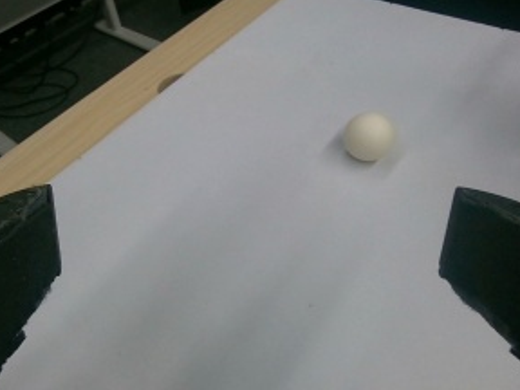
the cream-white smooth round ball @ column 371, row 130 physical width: 3.8 cm
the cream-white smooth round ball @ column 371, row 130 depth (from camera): 30.9 cm
